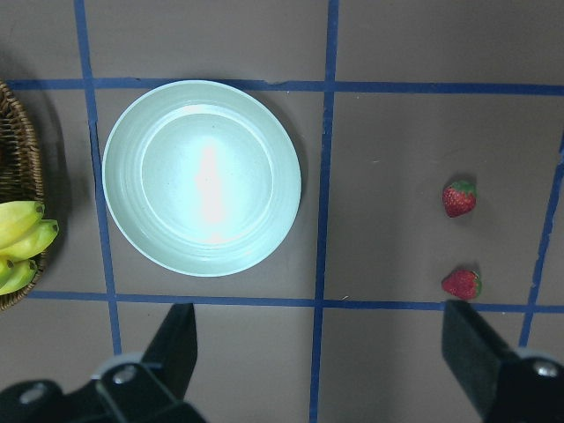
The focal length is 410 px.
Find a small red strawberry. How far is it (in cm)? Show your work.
Pixel: (459, 196)
Edges: (444, 203), (476, 192)
Apparent size = sqrt((476 - 444)^2 + (203 - 192)^2) = 34 px
True size ≈ 3.2 cm
Depth = focal length * true size / apparent size = 410 * 3.2 / 34 = 38.6 cm
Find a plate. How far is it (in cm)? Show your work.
Pixel: (203, 181)
Edges: (102, 178), (300, 178)
Apparent size = 300 - 102 = 198 px
True size ≈ 19.6 cm
Depth = focal length * true size / apparent size = 410 * 19.6 / 198 = 40.6 cm
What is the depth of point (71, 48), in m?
0.398
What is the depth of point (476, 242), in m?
0.446
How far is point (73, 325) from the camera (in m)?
0.488
